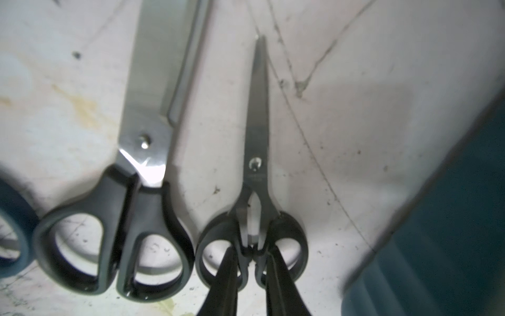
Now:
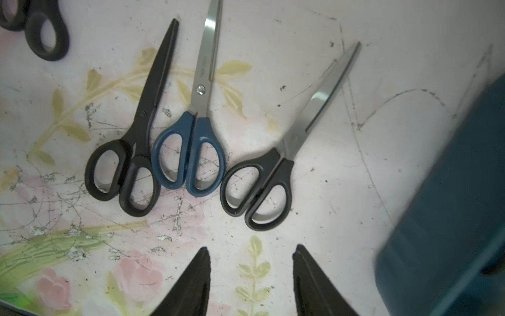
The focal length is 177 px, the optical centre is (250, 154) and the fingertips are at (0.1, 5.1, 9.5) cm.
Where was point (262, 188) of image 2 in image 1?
[118, 249]
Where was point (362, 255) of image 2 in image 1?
[323, 285]
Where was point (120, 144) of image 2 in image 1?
out of view
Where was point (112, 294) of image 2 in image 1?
out of view
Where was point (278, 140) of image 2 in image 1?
[113, 152]
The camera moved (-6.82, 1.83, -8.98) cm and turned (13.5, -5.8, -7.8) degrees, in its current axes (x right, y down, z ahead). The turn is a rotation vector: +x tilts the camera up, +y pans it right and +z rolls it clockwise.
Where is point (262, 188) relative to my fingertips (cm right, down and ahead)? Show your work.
Same point in image 1: (118, 249)
Lens distortion: small
Corrected for the turn = (118, 249) rotated by (-13.5, 5.8, 7.8) degrees = (112, 280)
Parallax in x = 112 - 262 = -150 px
Pixels from centre = 112 - 250 = -138 px
Depth = (focal length * move right - pixels from centre * move ahead) / parallax = (177 * (-6.82) - (-138) * (-8.98)) / (-150) = (-1207.14 - 1239.24) / (-150) = -2446.38 / (-150) = 16.3 cm
Right of the camera ~ 1.2 cm
Down from the camera ~ 2.9 cm
Offset = (right, down, depth) - fingertips = (1.2, 2.9, 16.3) - (0.1, 5.1, 9.5) = (1.1, -2.2, 6.8) cm
Would closing now pinch that exact spot? no
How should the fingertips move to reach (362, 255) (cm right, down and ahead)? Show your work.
Same point in image 1: (323, 285)
Lens distortion: small
Corrected for the turn = (323, 285) rotated by (-13.5, 5.8, 7.8) degrees = (340, 390)
Parallax in y = 390 - 255 = 135 px
Pixels from centre = 390 - 154 = 236 px
Depth = (focal length * move down - pixels from centre * move ahead) / parallax = (177 * 1.83 - 236 * (-8.98)) / 135 = (323.91 - (-2119.28)) / 135 = 2443.19 / 135 = 18.1 cm
Right of the camera ~ 11.5 cm
Down from the camera ~ 9.6 cm
Offset = (right, down, depth) - fingertips = (11.5, 9.6, 18.1) - (0.1, 5.1, 9.5) = (11.4, 4.5, 8.6) cm
Would closing now pinch that exact spot? no
